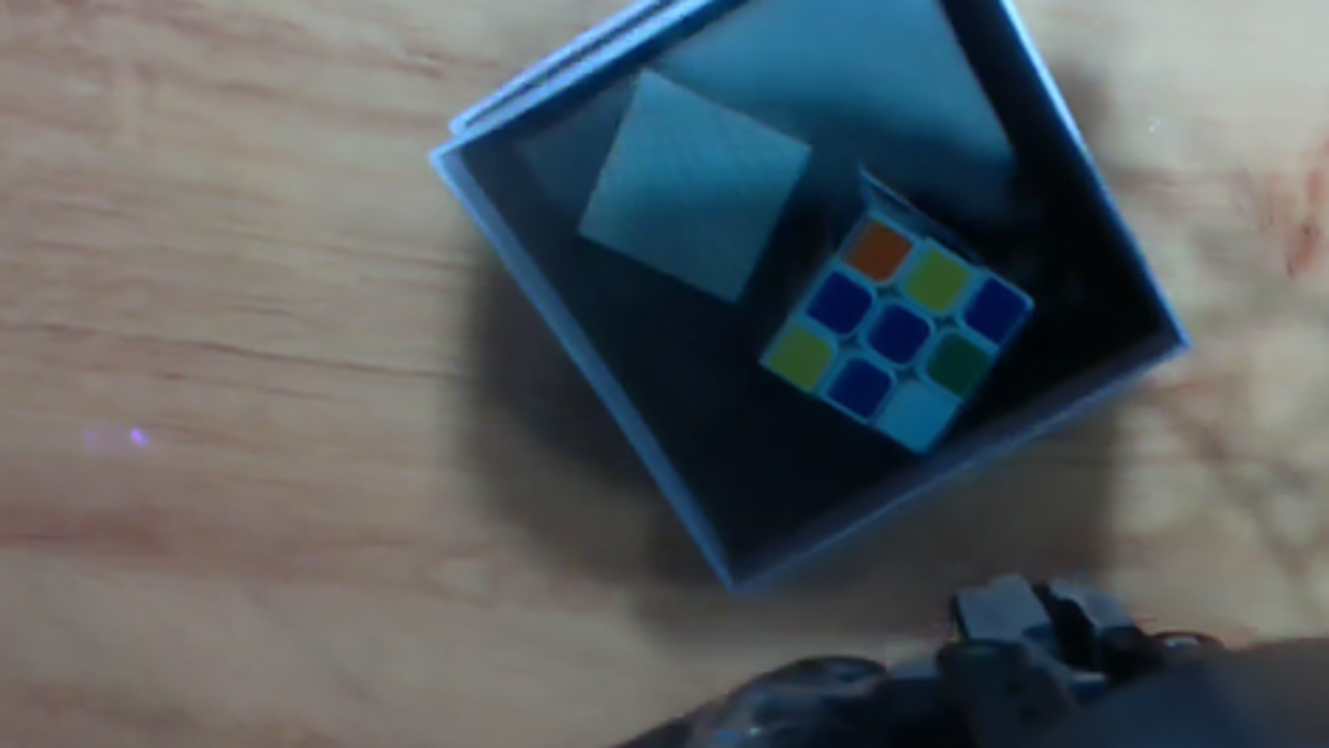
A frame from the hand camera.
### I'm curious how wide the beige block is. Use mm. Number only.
48

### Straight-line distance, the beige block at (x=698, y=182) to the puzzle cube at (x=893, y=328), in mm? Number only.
67

